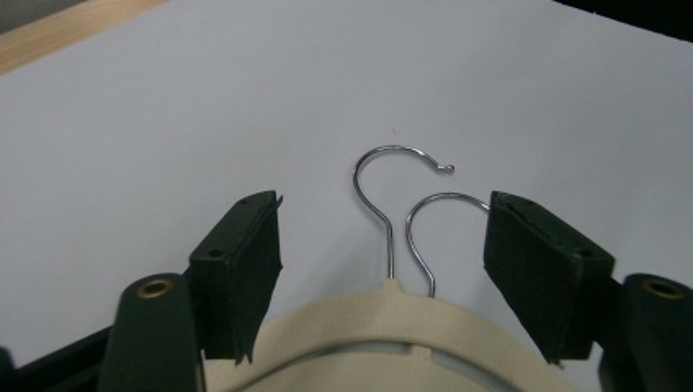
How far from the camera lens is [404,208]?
17.3cm

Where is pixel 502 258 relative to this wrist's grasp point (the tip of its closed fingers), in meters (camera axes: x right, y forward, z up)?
(0.031, -0.022, -0.009)

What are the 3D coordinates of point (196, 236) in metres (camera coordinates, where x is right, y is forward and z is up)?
(-0.069, 0.162, -0.018)

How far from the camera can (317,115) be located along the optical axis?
0.209 metres

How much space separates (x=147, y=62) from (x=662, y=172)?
314 millimetres

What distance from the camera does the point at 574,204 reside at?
0.175m

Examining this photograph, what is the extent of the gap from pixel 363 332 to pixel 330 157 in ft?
0.303

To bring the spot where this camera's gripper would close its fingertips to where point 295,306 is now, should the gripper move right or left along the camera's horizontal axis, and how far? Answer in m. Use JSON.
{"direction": "left", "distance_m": 0.031}

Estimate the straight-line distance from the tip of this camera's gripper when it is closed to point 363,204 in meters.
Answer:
0.060

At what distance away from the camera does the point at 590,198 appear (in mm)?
178

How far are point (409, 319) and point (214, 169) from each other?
0.121 metres

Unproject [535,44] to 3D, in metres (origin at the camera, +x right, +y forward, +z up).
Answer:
(0.136, 0.254, 0.109)

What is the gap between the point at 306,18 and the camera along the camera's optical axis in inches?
10.61

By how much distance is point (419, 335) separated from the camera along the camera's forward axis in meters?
0.136

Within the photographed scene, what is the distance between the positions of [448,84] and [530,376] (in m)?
0.170

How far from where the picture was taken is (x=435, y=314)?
0.141 m

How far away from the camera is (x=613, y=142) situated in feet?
0.655

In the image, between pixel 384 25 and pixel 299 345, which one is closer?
pixel 299 345

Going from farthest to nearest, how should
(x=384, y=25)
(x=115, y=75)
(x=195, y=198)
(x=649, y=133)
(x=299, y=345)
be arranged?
(x=384, y=25), (x=115, y=75), (x=649, y=133), (x=195, y=198), (x=299, y=345)

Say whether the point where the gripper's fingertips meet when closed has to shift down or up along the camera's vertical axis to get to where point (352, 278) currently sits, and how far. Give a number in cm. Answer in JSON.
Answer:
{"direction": "down", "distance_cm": 2.8}

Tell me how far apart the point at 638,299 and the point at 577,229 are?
4.81 inches

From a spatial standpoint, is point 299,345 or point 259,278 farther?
point 299,345

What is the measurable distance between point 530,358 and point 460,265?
43mm

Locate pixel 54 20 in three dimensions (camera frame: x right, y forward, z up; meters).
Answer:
(-0.249, 0.300, 0.150)

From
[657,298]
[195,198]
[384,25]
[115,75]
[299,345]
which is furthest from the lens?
[384,25]

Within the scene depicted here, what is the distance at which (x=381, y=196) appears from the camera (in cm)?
17.7
